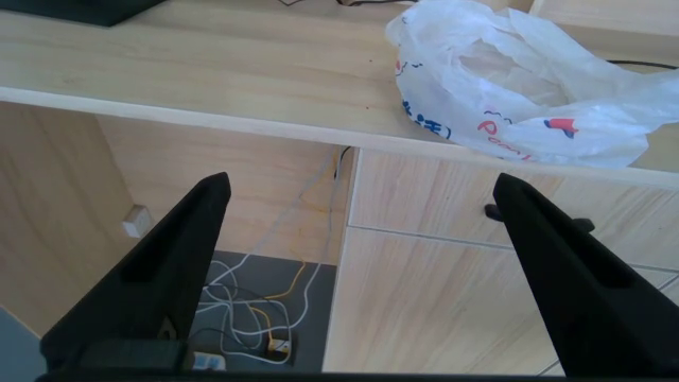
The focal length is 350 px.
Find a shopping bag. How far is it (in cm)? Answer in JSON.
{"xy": [520, 74], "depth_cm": 48.8}
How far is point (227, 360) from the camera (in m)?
1.12
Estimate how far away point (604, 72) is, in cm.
42.8
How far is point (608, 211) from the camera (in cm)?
41.5
